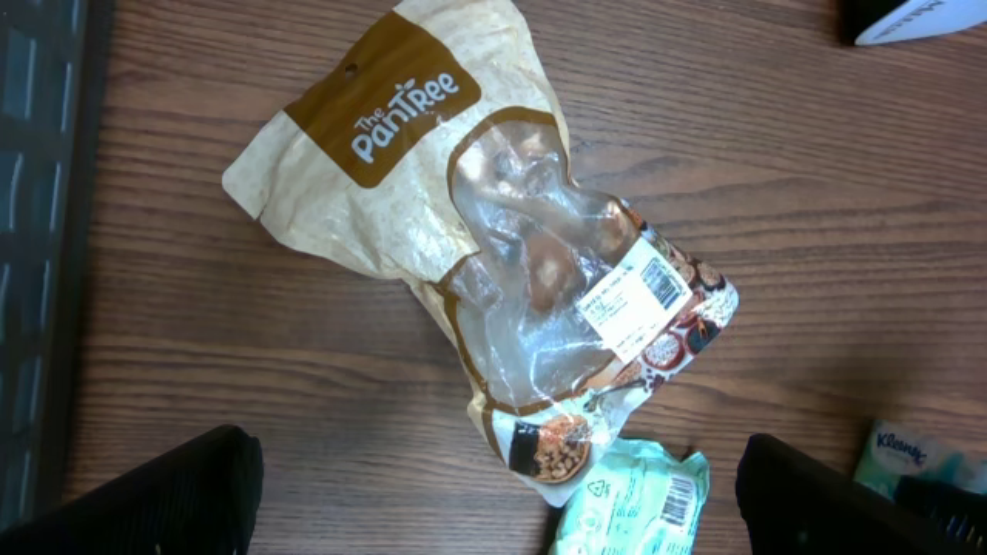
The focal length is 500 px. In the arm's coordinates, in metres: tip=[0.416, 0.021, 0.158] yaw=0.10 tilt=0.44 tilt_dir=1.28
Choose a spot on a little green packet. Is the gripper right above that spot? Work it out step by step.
Little green packet: pixel (634, 494)
Going straight down, the gripper lands at: (436, 328)
Error right in the picture: about 0.101 m
Error up in the picture: about -0.085 m
Picture right, in the arm's axes = (cos(yaw), sin(yaw)) = (cos(0.10), sin(0.10)) = (0.995, 0.100)
Picture up, in the arm's axes = (-sin(yaw), cos(yaw)) = (-0.100, 0.995)
Move = error right * picture right + error up * picture up = 0.101 * (0.995, 0.100) + (-0.085) * (-0.100, 0.995) = (0.109, -0.074) m
Goal = tip + move = (0.416, 0.021) + (0.109, -0.074) = (0.525, -0.053) m
Distance to move = sqrt(0.109^2 + (-0.074)^2) = 0.132 m
Lined up (within 0.02 m)? 0.132 >= 0.02, so no
